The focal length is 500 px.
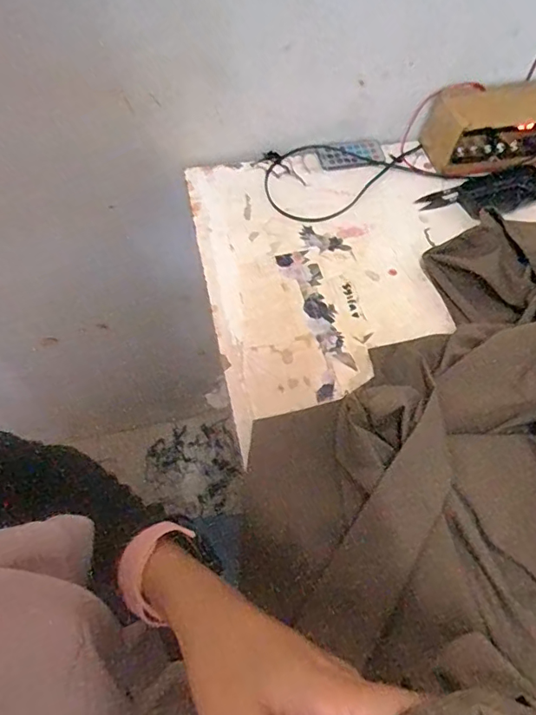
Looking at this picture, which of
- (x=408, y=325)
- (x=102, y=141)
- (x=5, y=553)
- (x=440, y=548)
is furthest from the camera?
(x=102, y=141)

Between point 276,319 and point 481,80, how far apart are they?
15.28 inches

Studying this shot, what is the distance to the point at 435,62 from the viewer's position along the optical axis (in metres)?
0.552

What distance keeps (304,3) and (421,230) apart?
0.267m

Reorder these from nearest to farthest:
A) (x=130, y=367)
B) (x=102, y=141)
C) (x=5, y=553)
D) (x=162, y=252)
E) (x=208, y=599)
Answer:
(x=5, y=553), (x=208, y=599), (x=102, y=141), (x=162, y=252), (x=130, y=367)

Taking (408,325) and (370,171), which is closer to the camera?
(408,325)

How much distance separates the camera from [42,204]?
642 millimetres

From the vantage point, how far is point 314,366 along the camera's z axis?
1.608ft

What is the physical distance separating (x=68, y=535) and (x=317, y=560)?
0.183 meters

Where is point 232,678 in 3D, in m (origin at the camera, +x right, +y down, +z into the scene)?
(-0.016, 0.147, 0.238)

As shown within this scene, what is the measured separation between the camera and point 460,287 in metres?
0.500

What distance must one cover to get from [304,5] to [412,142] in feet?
0.758

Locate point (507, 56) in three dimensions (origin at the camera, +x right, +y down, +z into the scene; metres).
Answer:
(0.278, -0.349, 0.555)

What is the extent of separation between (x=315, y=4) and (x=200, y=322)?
1.835ft

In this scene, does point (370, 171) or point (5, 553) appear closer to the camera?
point (5, 553)

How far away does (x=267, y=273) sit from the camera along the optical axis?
0.541 m

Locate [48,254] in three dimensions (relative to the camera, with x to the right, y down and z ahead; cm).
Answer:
(-32.2, -15.2, 72.8)

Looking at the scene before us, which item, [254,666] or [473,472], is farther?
[473,472]

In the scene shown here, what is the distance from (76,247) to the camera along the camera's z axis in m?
0.728

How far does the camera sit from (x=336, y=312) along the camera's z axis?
1.711 ft

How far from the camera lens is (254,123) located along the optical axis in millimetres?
597

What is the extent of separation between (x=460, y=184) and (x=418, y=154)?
69 mm

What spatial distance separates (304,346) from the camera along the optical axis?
1.642ft
